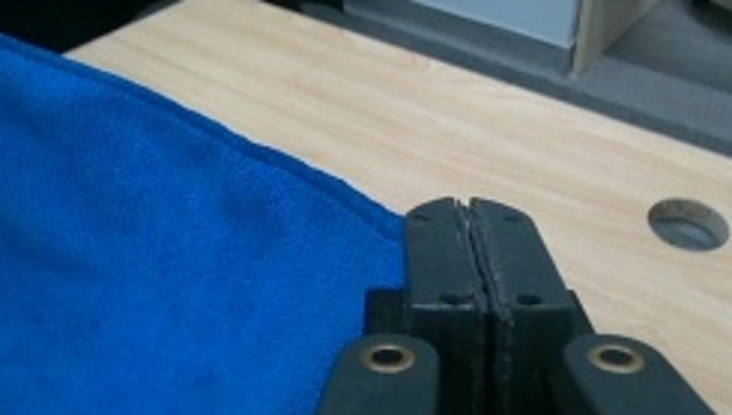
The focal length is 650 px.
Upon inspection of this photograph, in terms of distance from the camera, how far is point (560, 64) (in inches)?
64.48

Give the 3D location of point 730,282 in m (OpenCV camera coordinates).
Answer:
(0.212, 0.043, 0.363)

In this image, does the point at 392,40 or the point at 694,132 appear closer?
the point at 694,132

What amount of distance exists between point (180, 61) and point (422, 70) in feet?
0.729

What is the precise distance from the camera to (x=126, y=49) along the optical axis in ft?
2.059

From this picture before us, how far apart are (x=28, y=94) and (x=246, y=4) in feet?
1.530

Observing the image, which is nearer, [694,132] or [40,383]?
[40,383]

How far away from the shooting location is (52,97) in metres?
0.252

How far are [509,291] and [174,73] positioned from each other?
555 millimetres

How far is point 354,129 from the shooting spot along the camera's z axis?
0.503 metres

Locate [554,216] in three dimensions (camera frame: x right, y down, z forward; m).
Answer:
(0.122, 0.006, 0.415)

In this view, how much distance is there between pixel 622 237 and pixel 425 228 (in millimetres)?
335

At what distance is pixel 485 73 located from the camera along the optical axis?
1664 millimetres

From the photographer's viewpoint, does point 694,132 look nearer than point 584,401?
No

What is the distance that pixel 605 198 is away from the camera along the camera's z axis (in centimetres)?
42.4

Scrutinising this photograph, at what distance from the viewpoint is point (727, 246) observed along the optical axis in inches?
15.13

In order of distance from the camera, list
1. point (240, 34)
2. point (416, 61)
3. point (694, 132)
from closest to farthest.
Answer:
point (416, 61), point (240, 34), point (694, 132)

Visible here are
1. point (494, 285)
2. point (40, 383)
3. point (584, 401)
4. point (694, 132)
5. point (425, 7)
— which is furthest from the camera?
point (425, 7)

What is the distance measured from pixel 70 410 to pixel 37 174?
10.2cm

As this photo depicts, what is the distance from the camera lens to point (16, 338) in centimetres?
29.7

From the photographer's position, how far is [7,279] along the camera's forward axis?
0.954ft

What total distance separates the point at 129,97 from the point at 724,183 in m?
0.379

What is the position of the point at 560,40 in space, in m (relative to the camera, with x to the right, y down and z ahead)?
(0.491, -0.422, 1.611)
